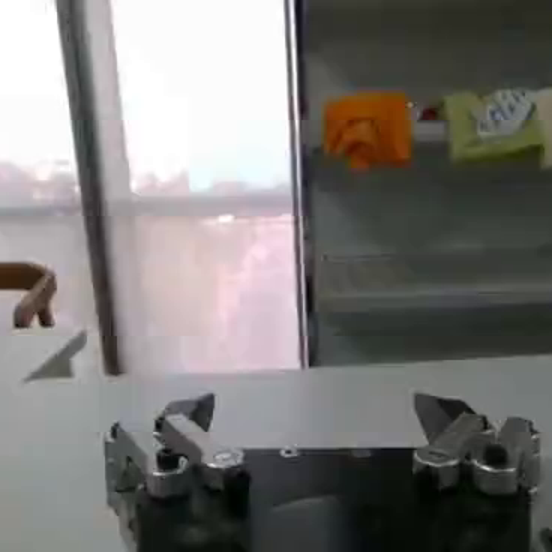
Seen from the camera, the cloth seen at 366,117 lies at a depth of 101.5 cm.
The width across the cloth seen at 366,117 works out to 17.8 cm.
